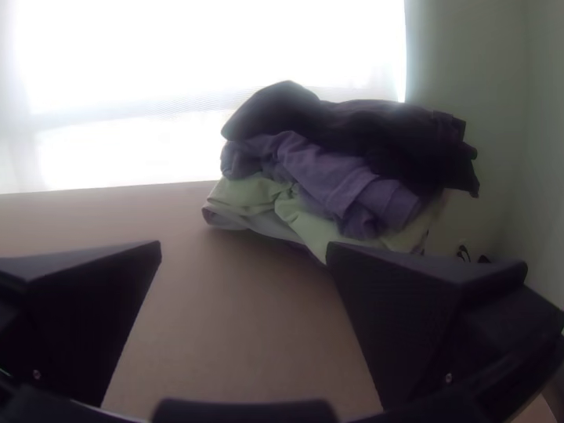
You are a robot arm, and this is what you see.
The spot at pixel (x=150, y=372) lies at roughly 17 cm from the camera.
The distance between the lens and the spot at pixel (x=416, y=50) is 65 cm.
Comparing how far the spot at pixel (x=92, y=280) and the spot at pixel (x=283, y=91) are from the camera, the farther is the spot at pixel (x=283, y=91).
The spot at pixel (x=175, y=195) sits 48 cm from the camera.
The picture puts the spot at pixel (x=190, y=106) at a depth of 66 cm.
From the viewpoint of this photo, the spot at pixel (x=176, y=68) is 61 cm away.
